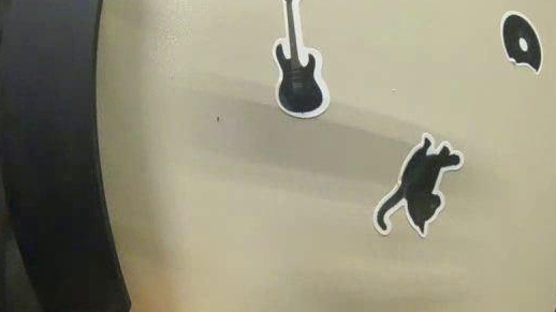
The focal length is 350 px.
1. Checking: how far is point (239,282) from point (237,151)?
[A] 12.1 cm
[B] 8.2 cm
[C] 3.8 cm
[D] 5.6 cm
[D] 5.6 cm
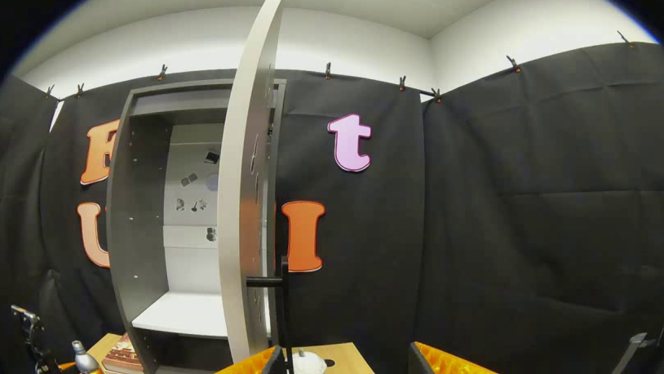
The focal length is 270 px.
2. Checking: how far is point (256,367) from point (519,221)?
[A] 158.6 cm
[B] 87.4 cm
[B] 87.4 cm
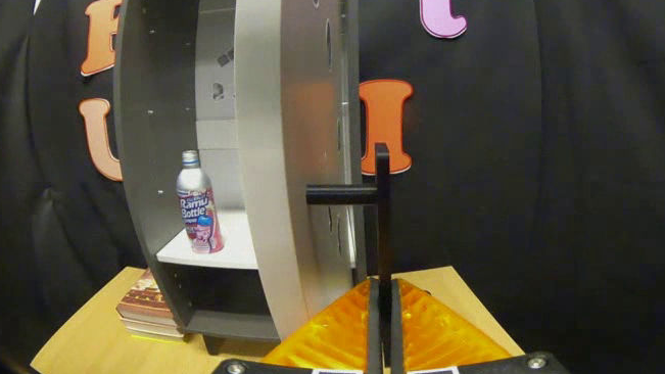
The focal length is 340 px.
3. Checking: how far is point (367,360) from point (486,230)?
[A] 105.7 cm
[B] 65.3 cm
[A] 105.7 cm
